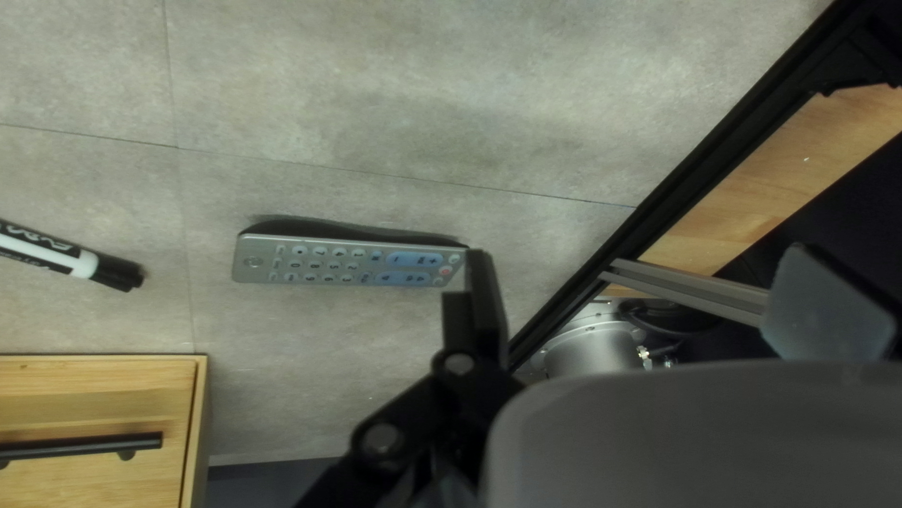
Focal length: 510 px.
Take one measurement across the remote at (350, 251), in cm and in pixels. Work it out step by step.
Real size ≈ 3.9 cm
Edges: (349, 285), (351, 227)
Size in pixels = √((351 − 349)² + (285 − 227)²) = 58 px
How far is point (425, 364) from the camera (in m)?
0.547
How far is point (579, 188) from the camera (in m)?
0.341
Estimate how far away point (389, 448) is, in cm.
9.6
